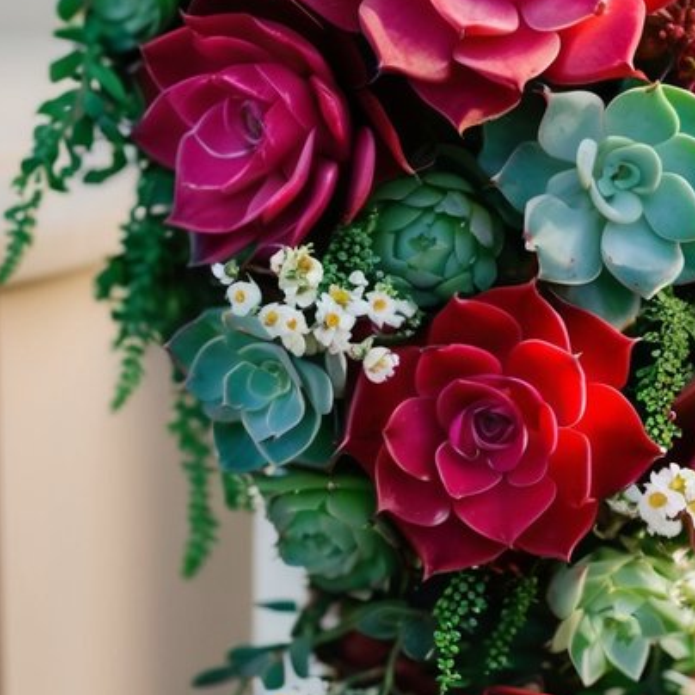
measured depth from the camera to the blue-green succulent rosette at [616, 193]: 106.8 centimetres
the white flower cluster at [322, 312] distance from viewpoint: 106.8 centimetres
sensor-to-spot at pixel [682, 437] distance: 111.5 centimetres
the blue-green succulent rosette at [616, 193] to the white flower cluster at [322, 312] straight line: 11.1 centimetres
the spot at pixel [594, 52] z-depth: 105.5 centimetres
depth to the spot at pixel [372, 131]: 108.5 centimetres
